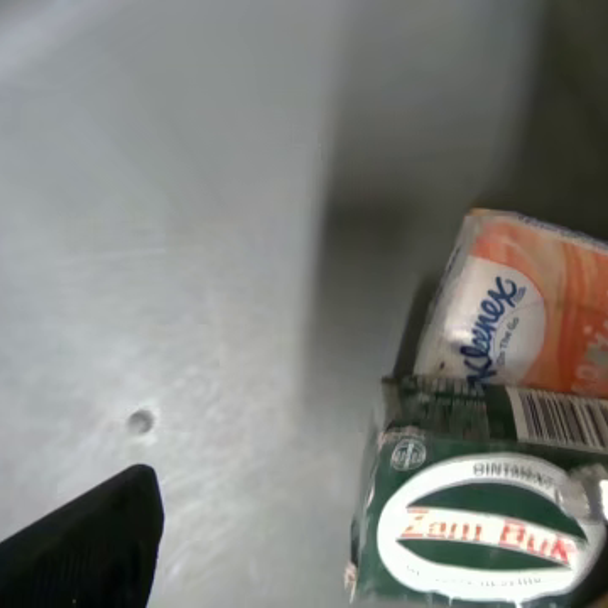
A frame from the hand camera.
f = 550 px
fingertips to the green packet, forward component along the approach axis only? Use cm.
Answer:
Approx. 2.5 centimetres.
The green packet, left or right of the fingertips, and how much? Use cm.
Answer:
Right 2.6 centimetres.
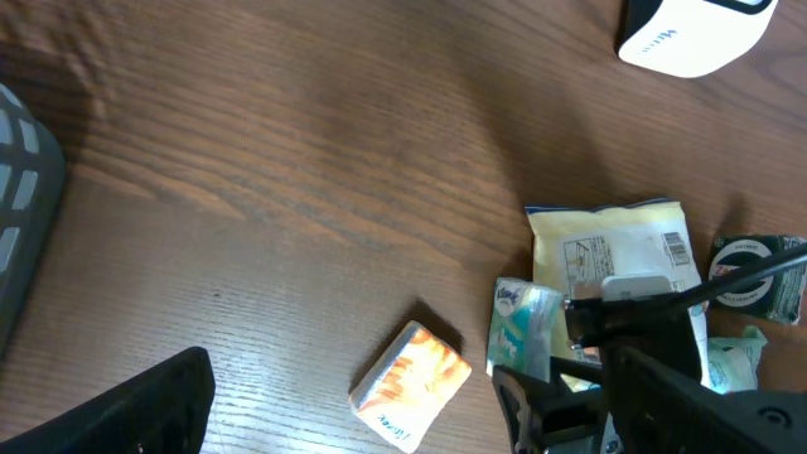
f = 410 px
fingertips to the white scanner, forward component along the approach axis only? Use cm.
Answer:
Approx. 26.2 centimetres.
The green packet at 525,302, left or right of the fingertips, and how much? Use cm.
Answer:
Right 8.0 centimetres.
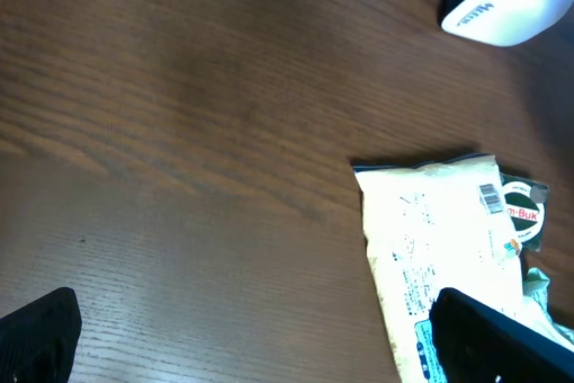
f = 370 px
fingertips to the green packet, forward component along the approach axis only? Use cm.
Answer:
Approx. 22.4 centimetres.
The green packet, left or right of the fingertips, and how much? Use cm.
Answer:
Right 25.1 centimetres.
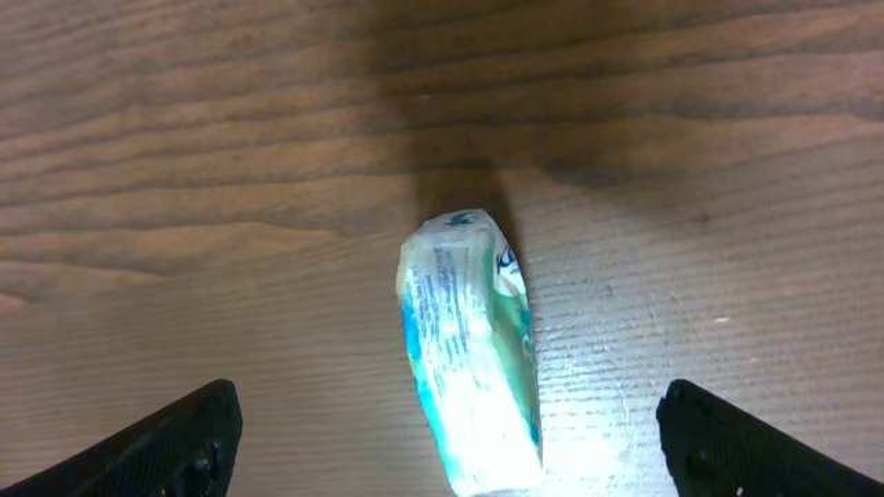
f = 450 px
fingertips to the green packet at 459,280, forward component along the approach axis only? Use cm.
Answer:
Approx. 2.9 centimetres.
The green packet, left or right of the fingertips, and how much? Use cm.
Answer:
Right 0.4 centimetres.
